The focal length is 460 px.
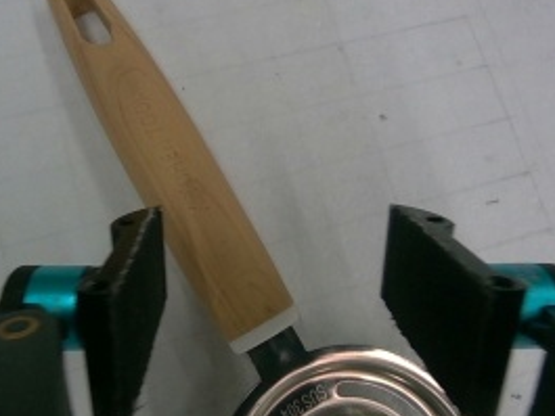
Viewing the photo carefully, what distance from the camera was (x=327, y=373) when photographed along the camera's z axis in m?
0.117

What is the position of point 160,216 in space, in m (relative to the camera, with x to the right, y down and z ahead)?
(-0.030, 0.002, 0.113)

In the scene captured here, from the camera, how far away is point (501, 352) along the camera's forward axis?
0.241 ft

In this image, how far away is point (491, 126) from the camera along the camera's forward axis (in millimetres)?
159

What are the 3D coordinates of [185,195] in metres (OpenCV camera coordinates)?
(-0.024, -0.003, 0.116)

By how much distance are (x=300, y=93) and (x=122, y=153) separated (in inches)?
2.39

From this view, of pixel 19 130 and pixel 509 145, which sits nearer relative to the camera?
pixel 19 130

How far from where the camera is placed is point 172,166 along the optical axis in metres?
0.118

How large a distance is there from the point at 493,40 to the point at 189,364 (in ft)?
0.483

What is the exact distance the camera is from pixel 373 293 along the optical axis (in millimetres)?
139

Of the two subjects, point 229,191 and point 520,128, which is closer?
point 229,191

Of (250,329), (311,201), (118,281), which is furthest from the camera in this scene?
(311,201)

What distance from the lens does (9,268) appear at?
0.398 feet

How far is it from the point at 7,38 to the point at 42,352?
12.0 centimetres

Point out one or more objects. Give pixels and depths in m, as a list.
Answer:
- pale wooden handle [183, 170]: 0.118 m

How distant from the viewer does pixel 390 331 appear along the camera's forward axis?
0.138m

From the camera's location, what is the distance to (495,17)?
0.169 metres

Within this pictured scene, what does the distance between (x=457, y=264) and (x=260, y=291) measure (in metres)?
0.050
